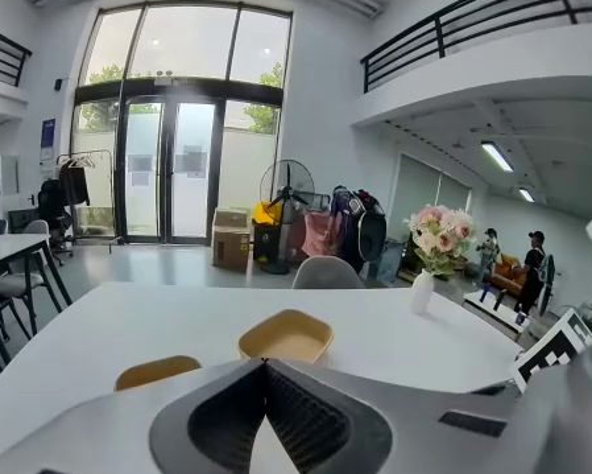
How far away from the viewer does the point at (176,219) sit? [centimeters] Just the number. 296.6
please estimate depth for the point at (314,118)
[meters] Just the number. 3.067
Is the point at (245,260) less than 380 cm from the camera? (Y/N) Y
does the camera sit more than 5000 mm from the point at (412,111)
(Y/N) N
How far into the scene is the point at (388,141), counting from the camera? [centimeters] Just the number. 360.1
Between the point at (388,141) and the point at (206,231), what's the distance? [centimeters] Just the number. 375.6
